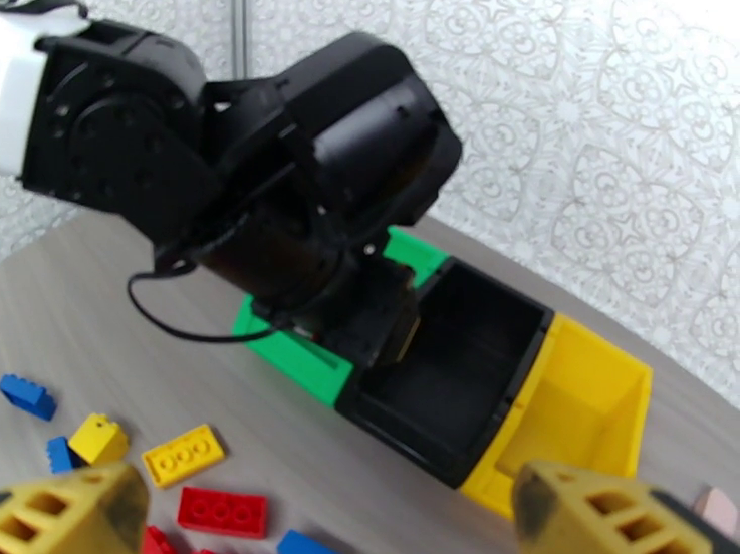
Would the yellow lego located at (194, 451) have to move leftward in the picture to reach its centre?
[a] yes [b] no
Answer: b
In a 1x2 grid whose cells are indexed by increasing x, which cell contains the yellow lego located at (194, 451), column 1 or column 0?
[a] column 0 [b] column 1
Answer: a
